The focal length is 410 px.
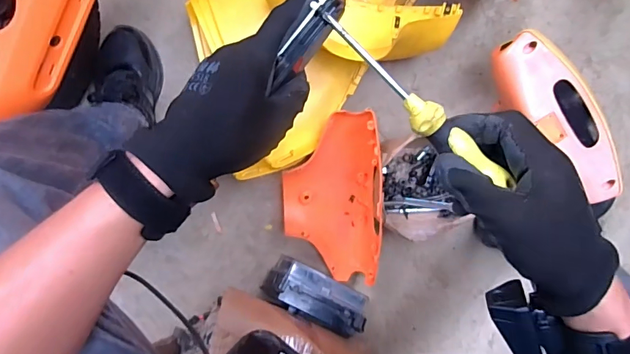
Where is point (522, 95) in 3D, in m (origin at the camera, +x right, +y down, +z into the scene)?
(0.333, -0.131, 0.625)

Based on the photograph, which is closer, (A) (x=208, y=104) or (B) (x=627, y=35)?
(A) (x=208, y=104)

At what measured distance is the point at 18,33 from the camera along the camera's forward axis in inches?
17.60

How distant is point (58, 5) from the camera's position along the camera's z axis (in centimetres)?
45.6

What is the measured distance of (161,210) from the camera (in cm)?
26.2

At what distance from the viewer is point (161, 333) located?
0.75 m

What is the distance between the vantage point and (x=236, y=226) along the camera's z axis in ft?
2.51

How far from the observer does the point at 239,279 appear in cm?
77.2

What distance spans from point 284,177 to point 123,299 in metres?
0.35

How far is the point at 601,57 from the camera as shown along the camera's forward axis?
781 mm

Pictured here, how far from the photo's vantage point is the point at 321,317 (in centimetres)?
73.0

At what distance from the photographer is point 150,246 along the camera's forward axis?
29.01 inches

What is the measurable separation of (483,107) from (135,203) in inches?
26.95

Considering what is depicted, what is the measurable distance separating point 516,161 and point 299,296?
1.722 feet

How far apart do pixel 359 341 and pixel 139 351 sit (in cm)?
50.0

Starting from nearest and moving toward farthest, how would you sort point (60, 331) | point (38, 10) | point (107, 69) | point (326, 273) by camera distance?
point (60, 331) → point (38, 10) → point (107, 69) → point (326, 273)

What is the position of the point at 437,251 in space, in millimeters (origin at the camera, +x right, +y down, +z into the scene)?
(244, 144, 804)

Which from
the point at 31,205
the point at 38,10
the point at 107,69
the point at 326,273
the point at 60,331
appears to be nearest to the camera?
the point at 60,331

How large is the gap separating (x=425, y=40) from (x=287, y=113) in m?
0.41

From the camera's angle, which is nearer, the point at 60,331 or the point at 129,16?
the point at 60,331

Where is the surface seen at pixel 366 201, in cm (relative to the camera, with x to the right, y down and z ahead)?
(9.4, 4.3, 73.1)

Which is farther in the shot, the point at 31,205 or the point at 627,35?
the point at 627,35

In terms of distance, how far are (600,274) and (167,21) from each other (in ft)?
2.36
